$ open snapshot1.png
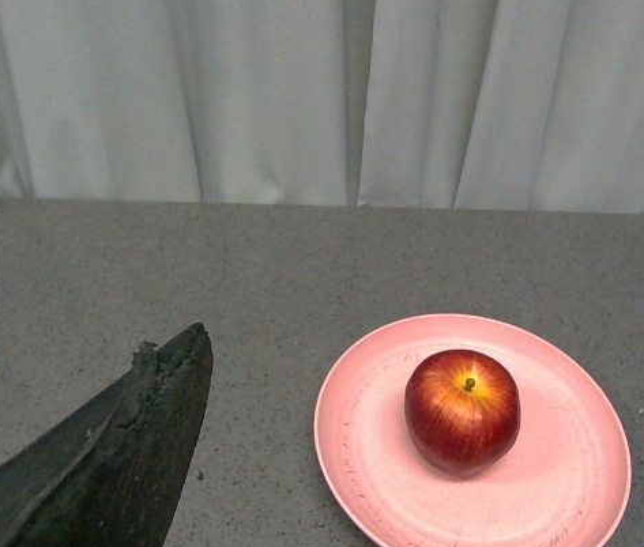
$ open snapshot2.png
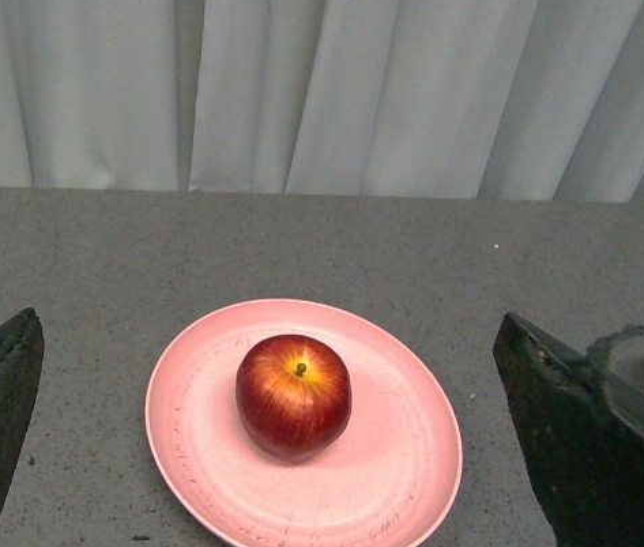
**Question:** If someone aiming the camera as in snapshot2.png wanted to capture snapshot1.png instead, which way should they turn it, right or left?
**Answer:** left

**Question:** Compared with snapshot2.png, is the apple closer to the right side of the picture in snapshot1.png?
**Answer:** yes

